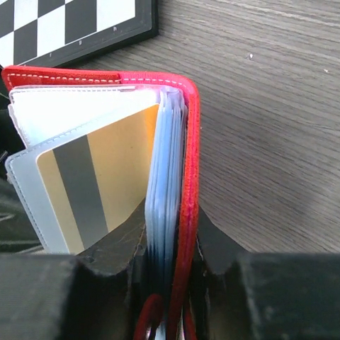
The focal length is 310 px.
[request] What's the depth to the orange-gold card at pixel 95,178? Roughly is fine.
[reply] Its depth is about 12 cm.
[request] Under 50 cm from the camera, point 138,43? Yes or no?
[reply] yes
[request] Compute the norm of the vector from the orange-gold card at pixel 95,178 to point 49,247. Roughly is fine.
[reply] They're about 3 cm apart.
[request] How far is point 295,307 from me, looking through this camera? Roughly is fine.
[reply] Maybe 3 cm.
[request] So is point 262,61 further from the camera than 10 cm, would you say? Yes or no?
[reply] yes
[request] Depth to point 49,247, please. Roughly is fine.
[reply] I'd estimate 12 cm.
